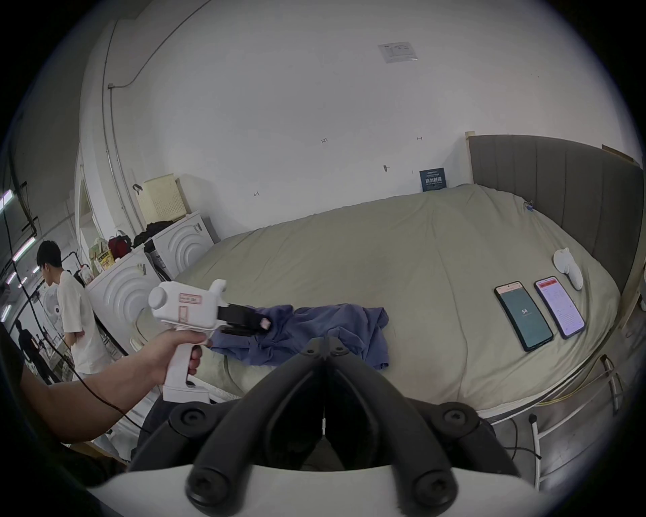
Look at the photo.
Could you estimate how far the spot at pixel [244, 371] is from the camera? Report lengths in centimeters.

33.0 cm

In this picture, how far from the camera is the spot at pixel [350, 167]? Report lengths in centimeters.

116.6 cm

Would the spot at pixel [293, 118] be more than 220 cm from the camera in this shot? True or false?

false

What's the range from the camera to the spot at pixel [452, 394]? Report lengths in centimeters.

18.6 cm

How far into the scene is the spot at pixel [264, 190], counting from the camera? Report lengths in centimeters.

137.4 cm

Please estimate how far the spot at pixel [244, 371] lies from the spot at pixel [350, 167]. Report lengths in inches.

48.6 in

